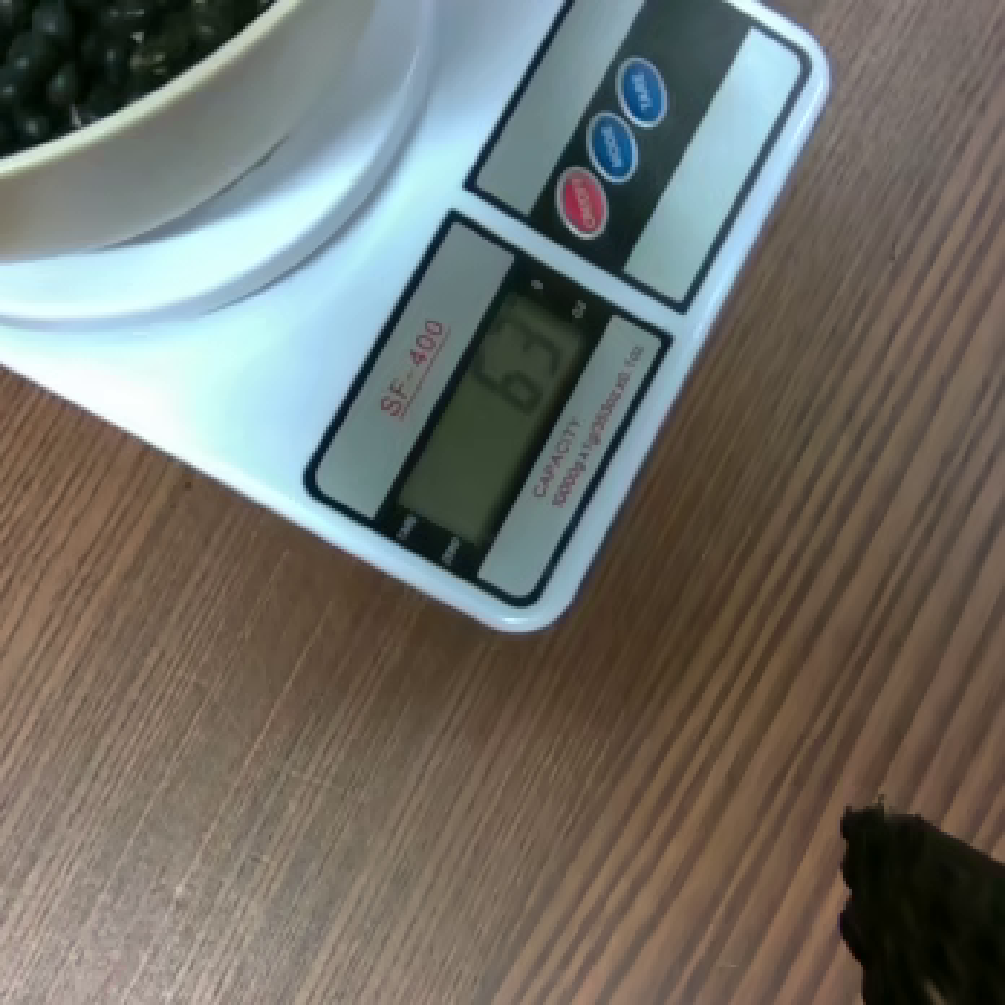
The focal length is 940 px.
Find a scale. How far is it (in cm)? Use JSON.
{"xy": [399, 336], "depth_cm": 19.7}
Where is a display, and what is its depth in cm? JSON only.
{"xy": [463, 480], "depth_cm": 19.7}
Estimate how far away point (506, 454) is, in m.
0.199
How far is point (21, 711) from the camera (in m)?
0.212
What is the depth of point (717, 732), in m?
0.213
